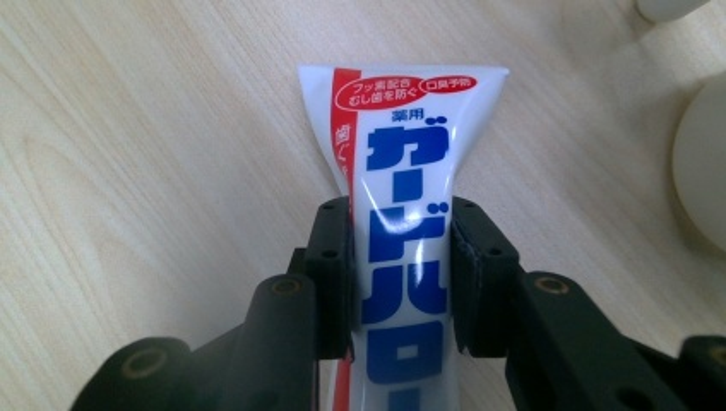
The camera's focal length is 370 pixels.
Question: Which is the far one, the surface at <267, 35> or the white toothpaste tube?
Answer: The surface at <267, 35>.

